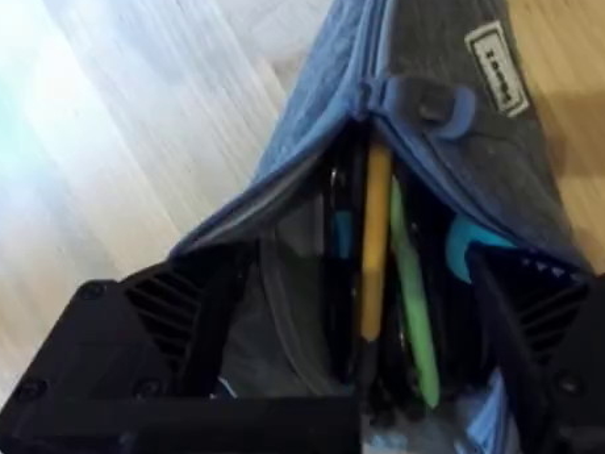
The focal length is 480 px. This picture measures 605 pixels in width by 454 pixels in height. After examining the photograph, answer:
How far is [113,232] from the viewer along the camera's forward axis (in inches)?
11.17

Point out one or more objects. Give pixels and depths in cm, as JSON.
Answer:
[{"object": "orange pen", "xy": [375, 237], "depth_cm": 20.9}]

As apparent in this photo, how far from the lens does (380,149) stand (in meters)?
0.199

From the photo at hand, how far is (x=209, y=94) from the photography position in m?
0.255

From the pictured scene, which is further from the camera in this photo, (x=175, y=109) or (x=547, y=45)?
(x=175, y=109)

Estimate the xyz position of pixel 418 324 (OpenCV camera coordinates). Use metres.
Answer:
(0.052, 0.044, 0.213)

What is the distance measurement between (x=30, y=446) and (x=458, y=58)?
0.192m

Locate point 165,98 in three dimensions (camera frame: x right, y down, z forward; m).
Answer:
(-0.071, -0.068, 0.262)

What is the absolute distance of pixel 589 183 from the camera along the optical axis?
0.213 m

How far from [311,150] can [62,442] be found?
0.405 feet

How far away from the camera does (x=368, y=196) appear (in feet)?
0.678

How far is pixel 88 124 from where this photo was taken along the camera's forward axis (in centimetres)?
27.6

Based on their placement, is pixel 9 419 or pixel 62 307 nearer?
pixel 9 419

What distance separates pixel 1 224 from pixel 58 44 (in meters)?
0.111

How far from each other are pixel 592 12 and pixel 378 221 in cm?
13.4

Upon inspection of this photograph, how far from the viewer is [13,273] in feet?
1.006

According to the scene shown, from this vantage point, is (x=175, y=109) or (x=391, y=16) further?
(x=175, y=109)

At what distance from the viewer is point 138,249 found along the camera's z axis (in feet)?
0.924
